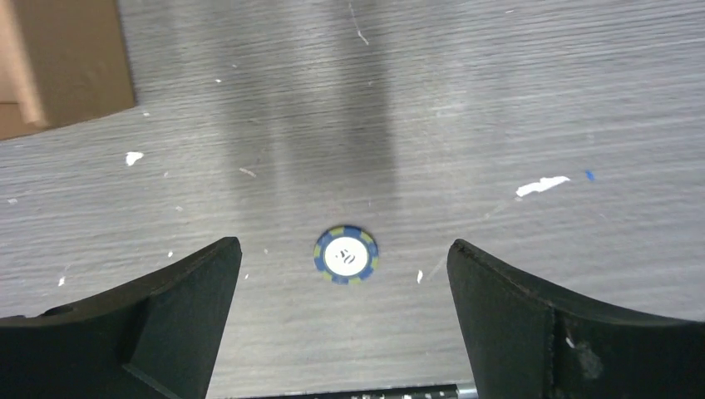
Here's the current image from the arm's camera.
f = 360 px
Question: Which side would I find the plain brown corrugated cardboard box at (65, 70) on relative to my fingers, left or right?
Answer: left

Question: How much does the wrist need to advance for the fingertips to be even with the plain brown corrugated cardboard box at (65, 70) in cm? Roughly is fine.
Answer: 5

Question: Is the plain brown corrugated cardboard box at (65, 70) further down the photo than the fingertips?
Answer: no

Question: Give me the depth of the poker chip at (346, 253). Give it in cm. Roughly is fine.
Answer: 22

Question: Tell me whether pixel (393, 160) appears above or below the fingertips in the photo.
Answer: above

